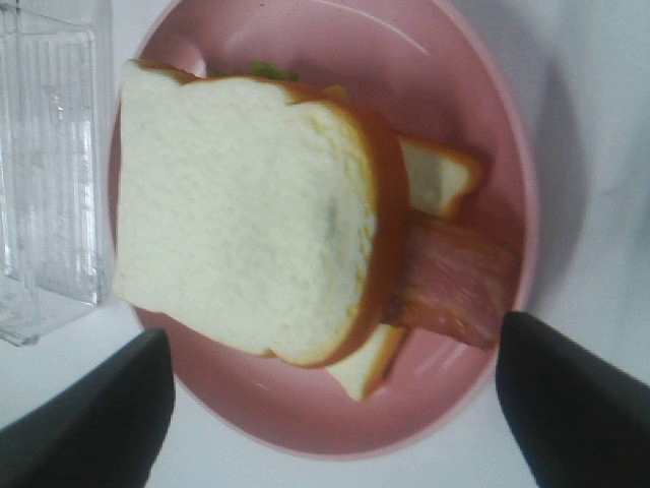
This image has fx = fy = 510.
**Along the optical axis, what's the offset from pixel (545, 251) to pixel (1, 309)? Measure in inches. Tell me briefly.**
Roughly 5.6 inches.

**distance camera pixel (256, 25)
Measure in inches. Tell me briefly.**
Somewhere near 8.7 inches.

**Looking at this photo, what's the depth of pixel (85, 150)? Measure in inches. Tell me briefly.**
Around 12.2 inches.

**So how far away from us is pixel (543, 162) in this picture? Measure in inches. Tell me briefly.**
Maybe 7.1 inches.

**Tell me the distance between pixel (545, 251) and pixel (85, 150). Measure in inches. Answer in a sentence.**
That's roughly 10.4 inches.

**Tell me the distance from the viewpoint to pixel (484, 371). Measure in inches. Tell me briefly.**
Around 6.6 inches.

